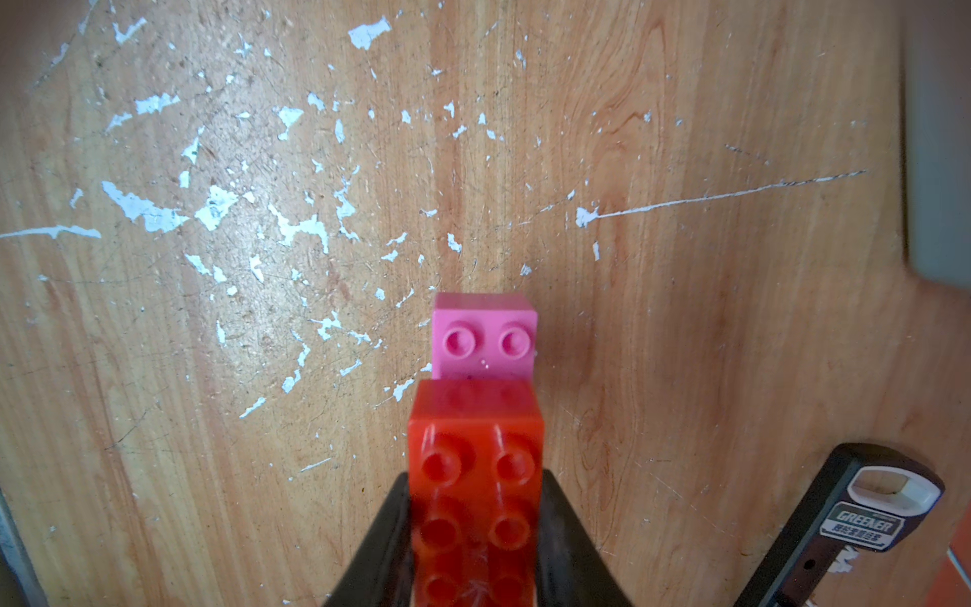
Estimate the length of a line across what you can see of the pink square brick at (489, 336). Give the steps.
True size ≈ 2.8 cm
Edge pixels: (432, 335), (535, 338)
Size in the image = √((535 − 432)² + (338 − 335)²) = 103 px
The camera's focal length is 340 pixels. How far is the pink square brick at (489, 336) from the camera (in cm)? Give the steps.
Distance = focal length × true size ÷ size in the image = 340 × 2.8 ÷ 103 = 9.2 cm
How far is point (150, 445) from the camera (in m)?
0.203
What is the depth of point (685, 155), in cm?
19.1
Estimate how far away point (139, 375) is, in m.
0.192
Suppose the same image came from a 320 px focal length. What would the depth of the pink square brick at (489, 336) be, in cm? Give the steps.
Distance = focal length × true size ÷ size in the image = 320 × 2.8 ÷ 103 = 8.7 cm
